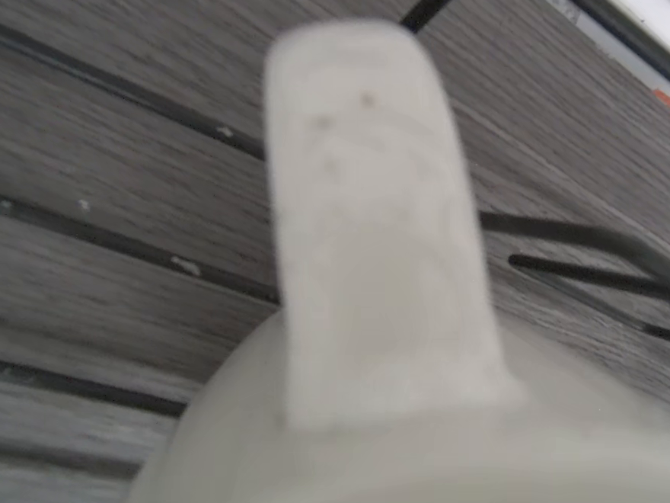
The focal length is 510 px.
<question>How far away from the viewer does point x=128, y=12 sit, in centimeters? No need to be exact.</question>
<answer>12 cm</answer>
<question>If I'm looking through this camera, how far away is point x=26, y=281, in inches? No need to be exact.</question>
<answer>5 in</answer>
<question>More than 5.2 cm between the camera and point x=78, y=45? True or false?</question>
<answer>true</answer>
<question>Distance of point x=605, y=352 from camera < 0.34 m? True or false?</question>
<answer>true</answer>
